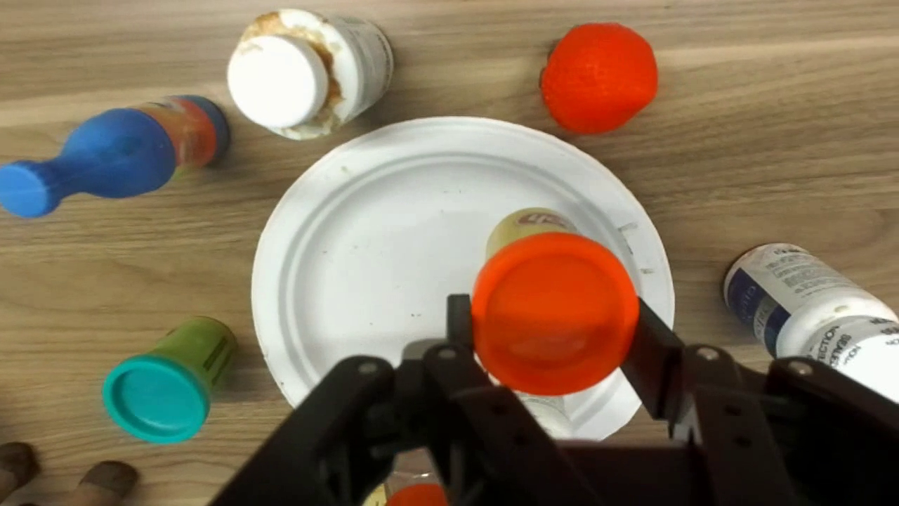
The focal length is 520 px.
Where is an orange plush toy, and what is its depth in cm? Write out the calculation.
Pixel: (600, 78)
Opposite edges: (541, 79), (657, 79)
Span in pixels = 657 − 541 = 116 px
Physical span ≈ 4.5 cm
Distance from the camera = focal length × physical span ÷ span in pixels = 520 × 4.5 ÷ 116 = 20.2 cm
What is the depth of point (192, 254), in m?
0.283
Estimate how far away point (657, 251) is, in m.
0.252
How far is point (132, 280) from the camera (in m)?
0.292
